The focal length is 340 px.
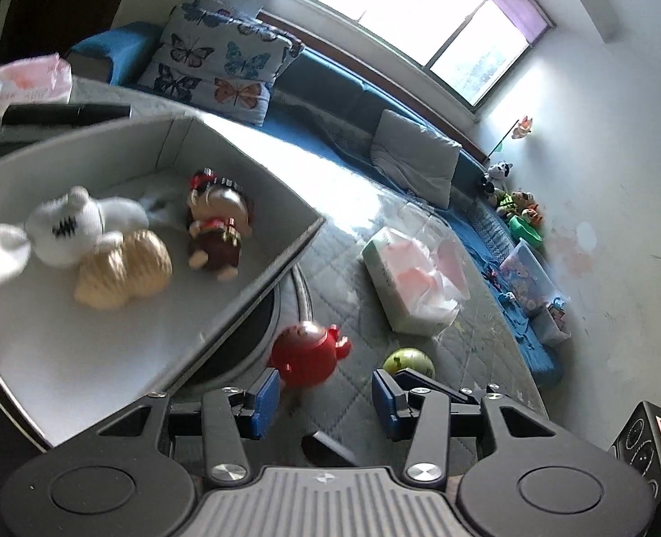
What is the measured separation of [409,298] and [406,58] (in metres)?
2.733

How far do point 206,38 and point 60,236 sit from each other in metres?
1.478

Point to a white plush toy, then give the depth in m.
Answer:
(67, 226), 0.165 m

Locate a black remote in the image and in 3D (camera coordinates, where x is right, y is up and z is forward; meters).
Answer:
(67,113), at (-0.284, 0.177, 0.252)

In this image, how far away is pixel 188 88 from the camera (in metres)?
1.199

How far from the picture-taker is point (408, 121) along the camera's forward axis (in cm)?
184.8

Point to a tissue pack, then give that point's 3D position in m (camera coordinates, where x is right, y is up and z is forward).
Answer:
(411, 280), at (0.088, -0.013, 0.359)

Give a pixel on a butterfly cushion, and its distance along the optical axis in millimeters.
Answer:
(217, 77), 1253 millimeters

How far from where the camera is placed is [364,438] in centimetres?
24.9

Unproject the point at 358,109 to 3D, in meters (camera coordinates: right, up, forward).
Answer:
(0.161, 0.936, 1.804)

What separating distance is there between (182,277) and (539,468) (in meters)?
0.261

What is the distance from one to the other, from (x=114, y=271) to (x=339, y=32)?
8.301 ft

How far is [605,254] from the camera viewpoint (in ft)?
5.036

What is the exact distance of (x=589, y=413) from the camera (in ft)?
4.428

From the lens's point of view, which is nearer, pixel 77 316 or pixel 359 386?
pixel 77 316

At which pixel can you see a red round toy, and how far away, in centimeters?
[307,352], 22.3 centimeters

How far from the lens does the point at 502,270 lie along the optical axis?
6.032ft

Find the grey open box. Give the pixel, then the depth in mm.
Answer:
(253,289), 200 mm

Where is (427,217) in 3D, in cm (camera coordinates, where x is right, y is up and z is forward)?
(21.4, 11.6, 71.7)

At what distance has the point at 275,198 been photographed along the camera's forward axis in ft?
1.038

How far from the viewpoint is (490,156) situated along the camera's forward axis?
2.502 meters

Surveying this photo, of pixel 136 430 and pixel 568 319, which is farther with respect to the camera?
pixel 568 319

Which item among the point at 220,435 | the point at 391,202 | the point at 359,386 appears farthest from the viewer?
the point at 391,202
